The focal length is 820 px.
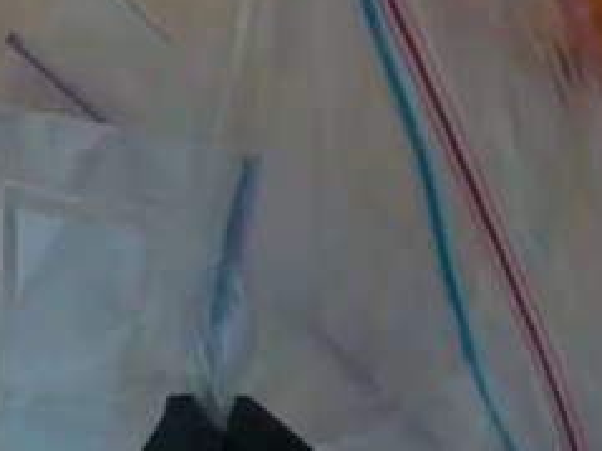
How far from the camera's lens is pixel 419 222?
0.17m

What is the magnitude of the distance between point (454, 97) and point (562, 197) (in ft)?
0.10

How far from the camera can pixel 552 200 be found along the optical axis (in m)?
0.18

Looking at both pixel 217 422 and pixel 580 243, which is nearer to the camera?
pixel 217 422

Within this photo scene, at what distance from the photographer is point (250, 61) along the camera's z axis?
6.47 inches

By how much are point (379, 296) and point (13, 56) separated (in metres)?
0.09

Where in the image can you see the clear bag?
[222,306]

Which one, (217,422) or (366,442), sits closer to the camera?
(217,422)

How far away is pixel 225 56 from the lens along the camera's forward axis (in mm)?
163

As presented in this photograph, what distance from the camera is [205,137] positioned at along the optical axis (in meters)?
0.16

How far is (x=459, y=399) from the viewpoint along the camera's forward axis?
17.6 centimetres

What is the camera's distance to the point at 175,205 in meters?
0.16

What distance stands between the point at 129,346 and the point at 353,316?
0.05 meters

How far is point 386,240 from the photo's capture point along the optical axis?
0.17m

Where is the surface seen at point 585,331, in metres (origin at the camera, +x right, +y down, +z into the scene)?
(0.057, 0.022, 0.179)

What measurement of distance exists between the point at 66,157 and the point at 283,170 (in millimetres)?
43

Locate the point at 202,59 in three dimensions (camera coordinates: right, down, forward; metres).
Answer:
(-0.020, -0.033, 0.163)
